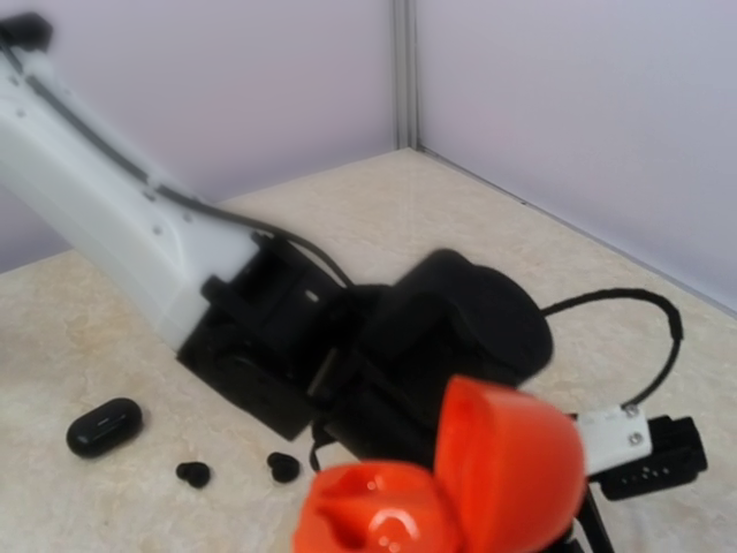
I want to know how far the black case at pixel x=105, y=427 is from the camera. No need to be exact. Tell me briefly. Its depth is about 44 centimetres.
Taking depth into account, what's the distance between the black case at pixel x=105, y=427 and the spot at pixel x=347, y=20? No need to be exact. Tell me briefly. Straight line: 70 centimetres.
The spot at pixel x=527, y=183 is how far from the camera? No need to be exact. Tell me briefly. The depth is 82 centimetres.
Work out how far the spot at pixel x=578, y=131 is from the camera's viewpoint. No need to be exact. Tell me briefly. It's roughly 71 centimetres from the lens.
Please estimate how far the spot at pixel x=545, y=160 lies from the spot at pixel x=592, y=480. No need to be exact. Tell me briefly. Estimated: 58 centimetres.
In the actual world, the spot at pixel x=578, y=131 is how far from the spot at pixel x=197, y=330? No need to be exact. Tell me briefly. I'd say 60 centimetres.
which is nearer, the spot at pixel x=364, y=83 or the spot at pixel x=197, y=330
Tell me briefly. The spot at pixel x=197, y=330 is closest.
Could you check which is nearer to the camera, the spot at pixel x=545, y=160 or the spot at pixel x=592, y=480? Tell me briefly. The spot at pixel x=592, y=480 is nearer.
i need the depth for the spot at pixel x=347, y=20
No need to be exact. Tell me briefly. Somewhere near 87 centimetres.
